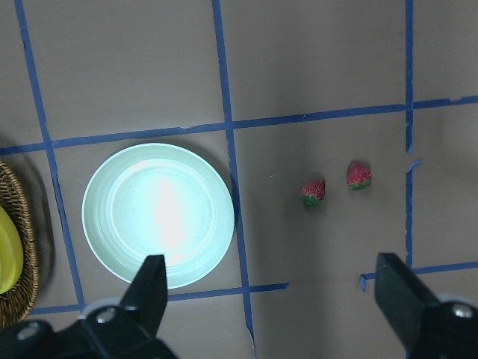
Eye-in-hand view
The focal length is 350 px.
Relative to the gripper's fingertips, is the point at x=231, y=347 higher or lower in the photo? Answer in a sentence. The point at x=231, y=347 is lower in the photo.
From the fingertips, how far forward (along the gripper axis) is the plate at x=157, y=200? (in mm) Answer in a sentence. The plate at x=157, y=200 lies ahead of the gripper tips, along the gripper axis, by 300 millimeters.
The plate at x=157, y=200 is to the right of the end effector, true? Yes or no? no
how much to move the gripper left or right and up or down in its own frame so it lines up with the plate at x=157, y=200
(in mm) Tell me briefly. Move 135 millimeters left and 53 millimeters down.
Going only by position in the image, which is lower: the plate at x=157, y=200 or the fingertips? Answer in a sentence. The fingertips are lower in the image.
